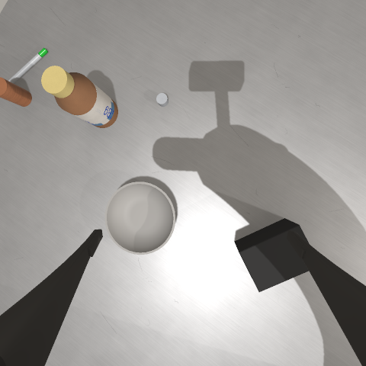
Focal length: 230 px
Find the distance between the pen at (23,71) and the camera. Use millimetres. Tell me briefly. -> Close to 366 mm.
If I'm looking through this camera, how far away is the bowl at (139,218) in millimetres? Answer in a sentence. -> Its depth is about 345 mm.
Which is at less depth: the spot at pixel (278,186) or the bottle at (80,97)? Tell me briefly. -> The bottle at (80,97).
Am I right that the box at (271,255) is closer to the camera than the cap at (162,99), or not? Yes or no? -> yes
